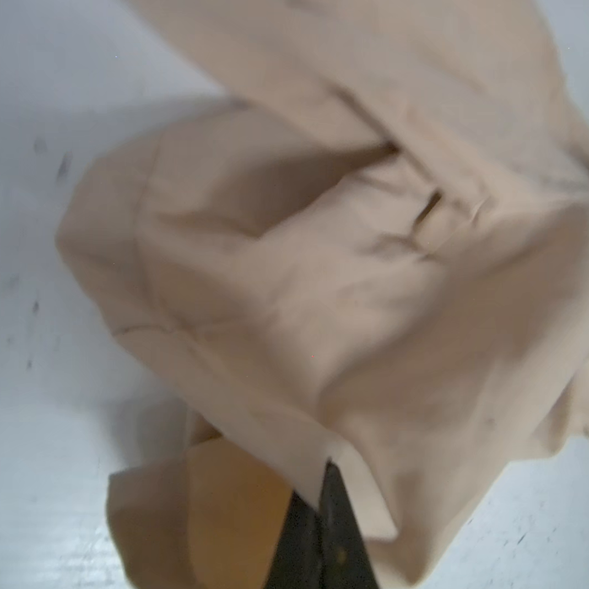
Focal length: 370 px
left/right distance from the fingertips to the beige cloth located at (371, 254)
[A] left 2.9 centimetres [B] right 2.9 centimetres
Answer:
B
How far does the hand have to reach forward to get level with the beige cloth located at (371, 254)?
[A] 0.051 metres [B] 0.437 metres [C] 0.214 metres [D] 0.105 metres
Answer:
D
